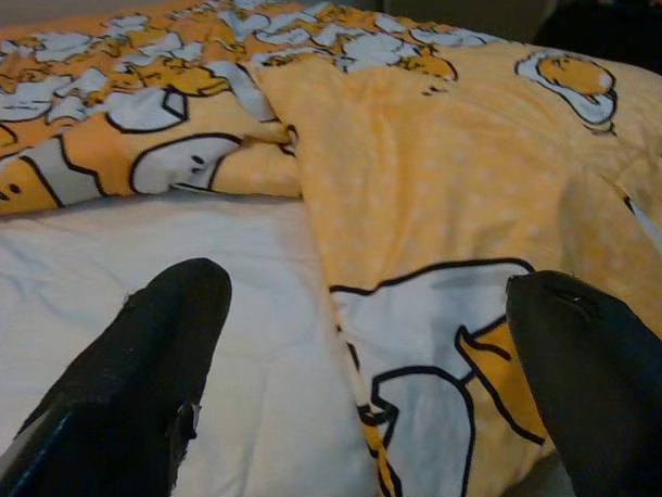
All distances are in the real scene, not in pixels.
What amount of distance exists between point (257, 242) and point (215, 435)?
0.175m

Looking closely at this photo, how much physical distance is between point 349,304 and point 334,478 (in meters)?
0.119

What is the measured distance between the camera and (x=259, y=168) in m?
0.437

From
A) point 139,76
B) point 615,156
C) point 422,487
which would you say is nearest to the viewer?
point 422,487

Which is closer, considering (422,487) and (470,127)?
(422,487)

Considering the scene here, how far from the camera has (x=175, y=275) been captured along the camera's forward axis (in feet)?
0.292

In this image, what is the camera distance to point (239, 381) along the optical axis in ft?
1.011

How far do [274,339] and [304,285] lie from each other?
0.181ft

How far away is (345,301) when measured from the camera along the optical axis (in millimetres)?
333

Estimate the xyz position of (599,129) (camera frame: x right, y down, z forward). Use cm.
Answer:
(34.1, -15.1, 55.6)

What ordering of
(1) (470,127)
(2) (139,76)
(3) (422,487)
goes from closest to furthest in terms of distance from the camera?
(3) (422,487), (1) (470,127), (2) (139,76)

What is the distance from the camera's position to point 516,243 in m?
0.366

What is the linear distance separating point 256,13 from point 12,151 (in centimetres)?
69.5

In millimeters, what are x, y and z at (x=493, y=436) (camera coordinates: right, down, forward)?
(126, 146, 338)

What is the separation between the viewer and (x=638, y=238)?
38.8 cm

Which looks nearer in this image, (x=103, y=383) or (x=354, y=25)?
(x=103, y=383)

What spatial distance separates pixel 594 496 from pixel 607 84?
2.390ft

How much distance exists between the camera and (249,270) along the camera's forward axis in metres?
0.380

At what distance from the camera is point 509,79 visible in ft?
2.119

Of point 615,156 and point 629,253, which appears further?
point 615,156

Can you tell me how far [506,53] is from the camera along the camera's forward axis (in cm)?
73.0

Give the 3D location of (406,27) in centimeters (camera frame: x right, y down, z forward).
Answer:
(15.0, -43.9, 87.8)
